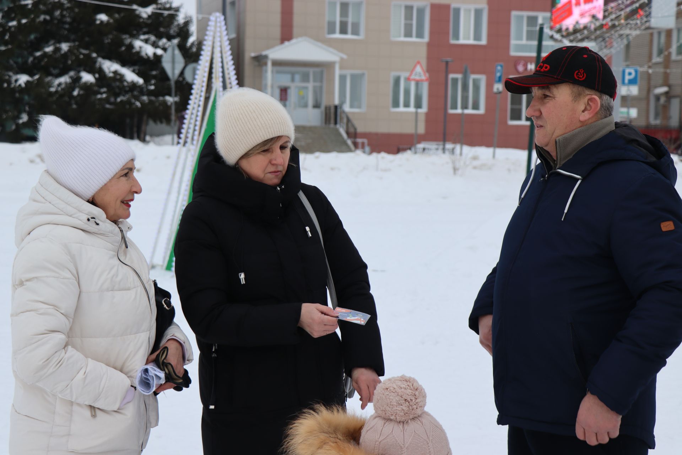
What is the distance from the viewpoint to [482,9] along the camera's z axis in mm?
27812

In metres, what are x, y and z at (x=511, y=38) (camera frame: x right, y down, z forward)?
(7.23, -7.99, 28.02)

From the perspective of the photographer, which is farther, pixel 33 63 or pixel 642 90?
pixel 642 90

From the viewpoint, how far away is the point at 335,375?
2.24 metres

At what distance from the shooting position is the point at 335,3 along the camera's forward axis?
26797 mm

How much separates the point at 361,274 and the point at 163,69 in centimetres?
2254

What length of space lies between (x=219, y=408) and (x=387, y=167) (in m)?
13.6

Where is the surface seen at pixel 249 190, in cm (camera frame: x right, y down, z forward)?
(-30, -12, 213)

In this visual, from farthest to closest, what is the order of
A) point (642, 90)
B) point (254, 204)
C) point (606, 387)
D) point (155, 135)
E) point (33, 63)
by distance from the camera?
point (642, 90), point (155, 135), point (33, 63), point (254, 204), point (606, 387)

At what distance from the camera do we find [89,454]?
196cm

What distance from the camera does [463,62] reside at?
2772cm

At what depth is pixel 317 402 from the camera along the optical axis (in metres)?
2.18

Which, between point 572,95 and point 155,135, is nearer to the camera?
point 572,95

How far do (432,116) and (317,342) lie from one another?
87.4 feet

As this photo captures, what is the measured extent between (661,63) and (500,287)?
38.4 meters

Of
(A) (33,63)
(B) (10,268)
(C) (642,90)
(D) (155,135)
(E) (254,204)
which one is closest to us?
(E) (254,204)

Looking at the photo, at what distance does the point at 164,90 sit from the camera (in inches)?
918

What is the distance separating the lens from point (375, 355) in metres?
2.23

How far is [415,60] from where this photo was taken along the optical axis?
89.4 feet

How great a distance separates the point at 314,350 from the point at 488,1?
2806cm

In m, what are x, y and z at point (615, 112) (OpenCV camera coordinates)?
(6.18, -2.59, 14.84)

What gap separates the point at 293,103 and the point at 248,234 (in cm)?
2499

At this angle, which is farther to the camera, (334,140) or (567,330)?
(334,140)
